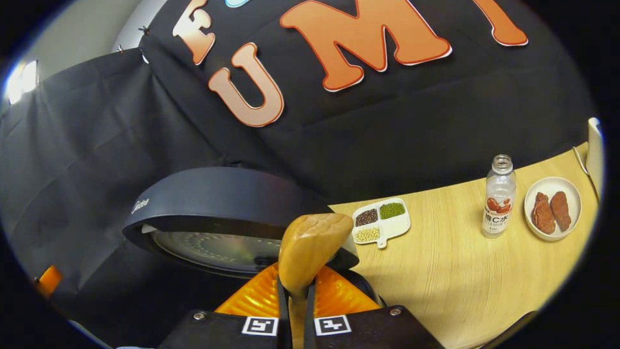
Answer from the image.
- From the camera, how far is the wooden spoon at pixel x=310, y=247?
a) 6.0 cm b) 9.3 cm c) 3.8 cm d) 2.4 cm
- b) 9.3 cm
- If you measured from the camera, how much farther would point x=366, y=182 be than the wooden table at pixel x=446, y=280?
a) 183.7 cm b) 66.0 cm c) 39.5 cm d) 110.1 cm
- c) 39.5 cm
- At what distance from the camera does point x=318, y=279 appear?
a) 10.9 cm b) 22.1 cm
- a) 10.9 cm
- I'd like the distance from the camera to point x=176, y=306.
a) 35.9 cm b) 60.7 cm
- b) 60.7 cm
